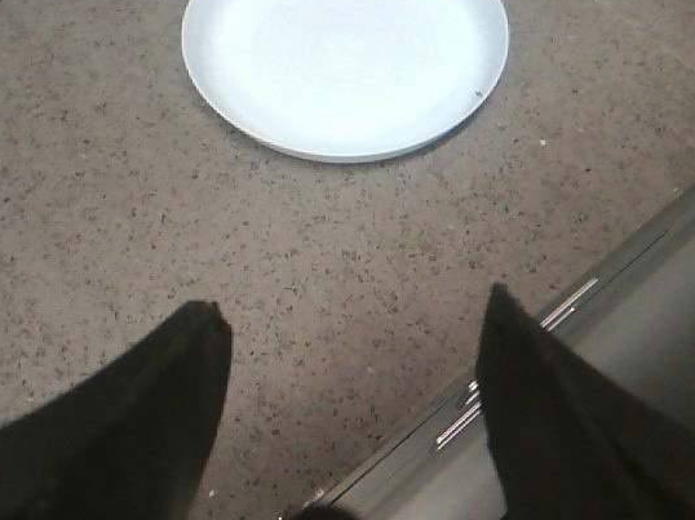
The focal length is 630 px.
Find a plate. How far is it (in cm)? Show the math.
Pixel: (344, 40)
Edges: (182, 41), (508, 41)
Size in pixels = 508 - 182 = 326 px
Real size: about 18.3 cm
Distance = focal length * real size / size in pixels = 630 * 18.3 / 326 = 35.4 cm
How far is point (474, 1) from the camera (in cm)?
38.1
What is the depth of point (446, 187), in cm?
32.9
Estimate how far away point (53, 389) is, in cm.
27.7
